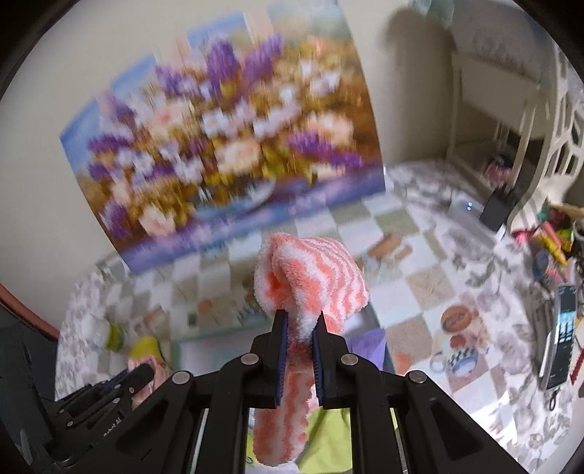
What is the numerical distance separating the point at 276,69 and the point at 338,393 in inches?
15.21

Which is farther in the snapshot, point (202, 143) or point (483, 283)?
point (202, 143)

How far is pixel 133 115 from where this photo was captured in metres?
0.250

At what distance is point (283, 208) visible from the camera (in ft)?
1.312

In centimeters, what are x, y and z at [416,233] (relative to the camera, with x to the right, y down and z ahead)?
(20.1, -3.8, 33.4)

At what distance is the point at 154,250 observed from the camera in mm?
413

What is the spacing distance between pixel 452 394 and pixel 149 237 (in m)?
0.583

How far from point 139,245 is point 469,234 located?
0.650m

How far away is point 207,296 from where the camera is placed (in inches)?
14.29

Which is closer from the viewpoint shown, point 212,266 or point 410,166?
point 212,266

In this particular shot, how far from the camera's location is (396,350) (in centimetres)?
24.9

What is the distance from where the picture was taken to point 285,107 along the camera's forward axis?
29.5cm

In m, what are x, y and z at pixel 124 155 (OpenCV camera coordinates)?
(-0.312, -0.185, 0.287)

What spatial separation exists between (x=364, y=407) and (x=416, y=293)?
0.278 meters

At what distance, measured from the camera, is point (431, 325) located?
9.93 inches

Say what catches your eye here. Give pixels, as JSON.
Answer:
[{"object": "striped towel", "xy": [313, 276]}]

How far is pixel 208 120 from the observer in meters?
0.290
